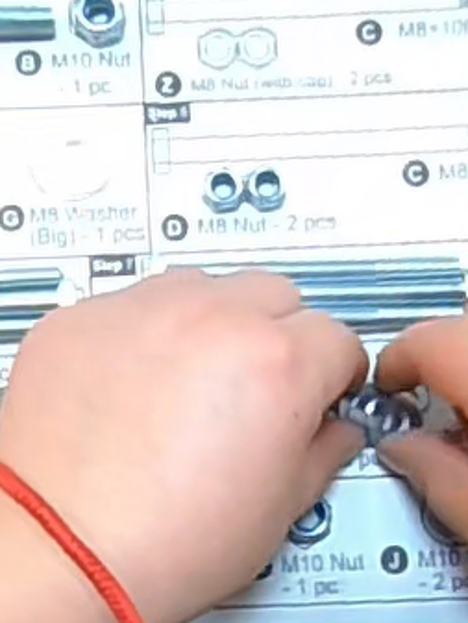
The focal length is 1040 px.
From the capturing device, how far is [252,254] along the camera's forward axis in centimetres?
34.7

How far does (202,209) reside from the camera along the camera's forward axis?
346 mm

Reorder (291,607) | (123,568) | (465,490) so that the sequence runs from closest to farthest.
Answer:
(123,568)
(465,490)
(291,607)

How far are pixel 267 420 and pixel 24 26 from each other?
17.4 centimetres

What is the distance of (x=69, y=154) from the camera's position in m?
0.346

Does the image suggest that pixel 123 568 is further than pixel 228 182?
No

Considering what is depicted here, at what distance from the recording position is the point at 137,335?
0.263m

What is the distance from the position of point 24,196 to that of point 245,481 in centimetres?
14.0

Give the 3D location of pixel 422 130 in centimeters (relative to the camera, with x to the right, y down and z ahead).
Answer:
(6.2, -5.9, 35.7)

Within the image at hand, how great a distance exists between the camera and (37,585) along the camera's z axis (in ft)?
0.786

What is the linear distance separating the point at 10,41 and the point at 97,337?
0.133 meters

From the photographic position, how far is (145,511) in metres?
0.245

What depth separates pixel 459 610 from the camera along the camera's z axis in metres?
0.335

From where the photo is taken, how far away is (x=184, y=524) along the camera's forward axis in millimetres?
246

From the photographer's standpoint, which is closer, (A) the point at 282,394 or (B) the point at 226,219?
(A) the point at 282,394

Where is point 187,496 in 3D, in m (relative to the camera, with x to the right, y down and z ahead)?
(-0.011, 0.044, 0.247)

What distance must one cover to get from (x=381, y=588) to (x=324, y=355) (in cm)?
10.5

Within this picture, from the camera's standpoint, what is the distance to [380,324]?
1.118ft

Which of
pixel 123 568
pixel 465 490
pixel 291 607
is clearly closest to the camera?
pixel 123 568

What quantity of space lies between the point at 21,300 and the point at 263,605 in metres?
0.126

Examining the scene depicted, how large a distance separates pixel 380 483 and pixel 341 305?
0.059 m

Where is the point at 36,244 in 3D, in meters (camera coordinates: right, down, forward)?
(-0.065, -0.022, 0.341)

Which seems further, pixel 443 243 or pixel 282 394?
pixel 443 243
